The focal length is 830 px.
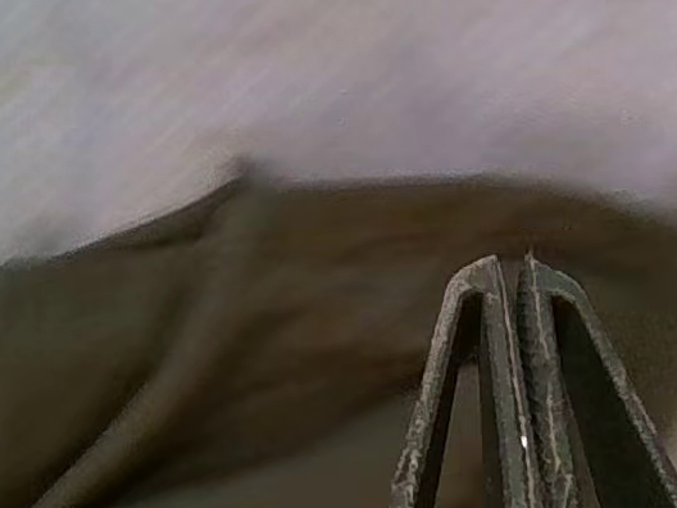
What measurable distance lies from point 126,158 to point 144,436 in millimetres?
103

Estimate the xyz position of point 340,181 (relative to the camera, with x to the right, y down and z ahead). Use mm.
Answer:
(2, -25, 288)

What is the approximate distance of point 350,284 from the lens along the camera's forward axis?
0.261 m

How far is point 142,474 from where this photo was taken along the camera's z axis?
0.287 meters

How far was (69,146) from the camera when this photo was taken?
0.325m

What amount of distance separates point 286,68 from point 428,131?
0.183 feet

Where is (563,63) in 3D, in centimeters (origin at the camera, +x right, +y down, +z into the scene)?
(7.2, -6.1, 25.8)

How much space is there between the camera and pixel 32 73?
0.328 meters

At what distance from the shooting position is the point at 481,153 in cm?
26.9

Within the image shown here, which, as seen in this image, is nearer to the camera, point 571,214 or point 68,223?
point 571,214

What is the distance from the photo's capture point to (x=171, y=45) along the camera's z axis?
0.307m

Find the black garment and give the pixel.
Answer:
[7,436]

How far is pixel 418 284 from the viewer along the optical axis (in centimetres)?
25.7

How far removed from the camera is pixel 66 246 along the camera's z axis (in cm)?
32.8

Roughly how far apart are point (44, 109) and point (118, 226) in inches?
2.09

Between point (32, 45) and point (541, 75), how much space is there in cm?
19.1
